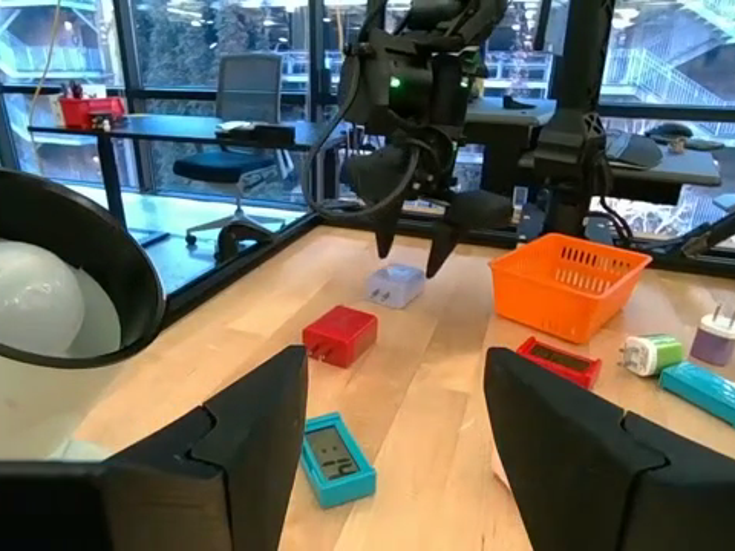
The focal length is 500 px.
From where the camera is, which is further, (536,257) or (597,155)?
(597,155)

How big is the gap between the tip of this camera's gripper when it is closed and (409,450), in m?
0.239

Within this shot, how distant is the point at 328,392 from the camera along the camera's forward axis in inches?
14.95

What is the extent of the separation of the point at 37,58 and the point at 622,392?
4638 mm

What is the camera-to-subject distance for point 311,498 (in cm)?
28.5

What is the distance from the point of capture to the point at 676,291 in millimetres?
593

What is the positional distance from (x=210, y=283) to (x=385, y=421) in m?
0.274

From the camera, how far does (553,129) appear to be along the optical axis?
2.101ft

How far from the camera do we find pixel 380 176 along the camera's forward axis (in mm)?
493

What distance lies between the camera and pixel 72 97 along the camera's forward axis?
88.62 inches

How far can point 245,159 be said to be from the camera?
2.695 m

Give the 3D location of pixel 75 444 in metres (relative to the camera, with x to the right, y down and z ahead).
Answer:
(-0.186, 0.108, 0.306)

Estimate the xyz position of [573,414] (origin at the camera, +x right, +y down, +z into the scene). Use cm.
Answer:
(3.0, 2.0, 7.3)

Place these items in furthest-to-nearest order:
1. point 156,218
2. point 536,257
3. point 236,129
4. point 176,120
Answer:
point 156,218
point 176,120
point 236,129
point 536,257

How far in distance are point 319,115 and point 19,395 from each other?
353.4 centimetres

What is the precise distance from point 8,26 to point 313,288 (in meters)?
4.521

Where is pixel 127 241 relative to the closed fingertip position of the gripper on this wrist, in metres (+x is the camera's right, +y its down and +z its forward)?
(-0.128, -0.038, 0.136)

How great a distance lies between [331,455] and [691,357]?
1.168ft

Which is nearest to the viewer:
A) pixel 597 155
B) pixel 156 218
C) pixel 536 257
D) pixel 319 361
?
pixel 319 361

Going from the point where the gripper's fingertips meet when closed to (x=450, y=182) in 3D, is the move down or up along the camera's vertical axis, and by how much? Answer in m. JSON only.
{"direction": "up", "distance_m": 0.107}

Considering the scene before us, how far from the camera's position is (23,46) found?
3.687m

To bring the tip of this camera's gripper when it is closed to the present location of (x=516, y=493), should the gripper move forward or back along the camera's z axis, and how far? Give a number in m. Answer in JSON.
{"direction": "back", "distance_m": 0.020}

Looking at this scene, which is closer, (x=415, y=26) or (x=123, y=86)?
(x=415, y=26)

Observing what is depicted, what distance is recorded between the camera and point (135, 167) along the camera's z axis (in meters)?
3.672

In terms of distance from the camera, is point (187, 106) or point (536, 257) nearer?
point (536, 257)

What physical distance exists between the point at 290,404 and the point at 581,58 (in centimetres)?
64.2

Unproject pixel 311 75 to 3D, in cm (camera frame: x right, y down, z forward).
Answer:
(-39.0, -137.8, 341.0)
